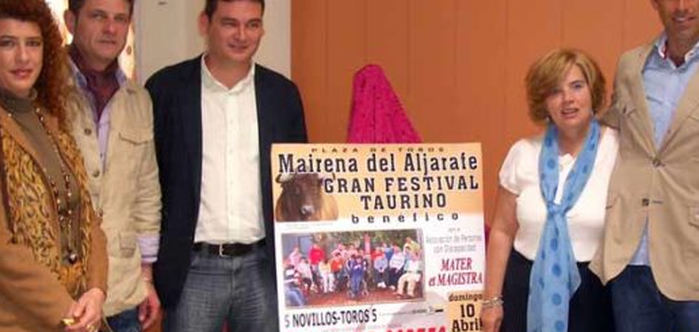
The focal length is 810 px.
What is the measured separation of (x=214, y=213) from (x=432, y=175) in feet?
2.06

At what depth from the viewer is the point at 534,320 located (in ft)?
7.00

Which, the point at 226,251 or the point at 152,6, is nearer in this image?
the point at 226,251

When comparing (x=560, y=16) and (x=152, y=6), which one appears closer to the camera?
(x=560, y=16)

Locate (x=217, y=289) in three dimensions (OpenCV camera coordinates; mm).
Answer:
(-360, 336, 2229)

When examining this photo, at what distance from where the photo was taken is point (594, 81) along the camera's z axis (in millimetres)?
2115

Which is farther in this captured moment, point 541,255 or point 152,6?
point 152,6

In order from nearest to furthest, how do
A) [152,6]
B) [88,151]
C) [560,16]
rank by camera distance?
[88,151]
[560,16]
[152,6]

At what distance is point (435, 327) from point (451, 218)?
31 centimetres

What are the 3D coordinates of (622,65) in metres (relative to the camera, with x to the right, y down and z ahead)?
(0.72, -0.26, 2.13)

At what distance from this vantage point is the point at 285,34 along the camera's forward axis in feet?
11.3

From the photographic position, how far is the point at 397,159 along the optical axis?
2331 millimetres

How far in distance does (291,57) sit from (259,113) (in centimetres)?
126

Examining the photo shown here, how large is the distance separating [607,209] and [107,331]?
50.4 inches

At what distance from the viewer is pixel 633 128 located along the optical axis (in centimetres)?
204

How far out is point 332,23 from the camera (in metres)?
3.33

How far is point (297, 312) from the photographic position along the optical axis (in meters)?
2.23

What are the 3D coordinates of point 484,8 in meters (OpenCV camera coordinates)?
(0.49, -0.58, 2.98)

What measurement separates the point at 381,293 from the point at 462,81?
3.54ft

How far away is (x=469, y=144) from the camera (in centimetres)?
238

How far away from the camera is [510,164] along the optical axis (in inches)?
87.7

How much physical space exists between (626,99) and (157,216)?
49.5 inches

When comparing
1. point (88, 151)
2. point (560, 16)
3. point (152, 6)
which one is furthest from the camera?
point (152, 6)
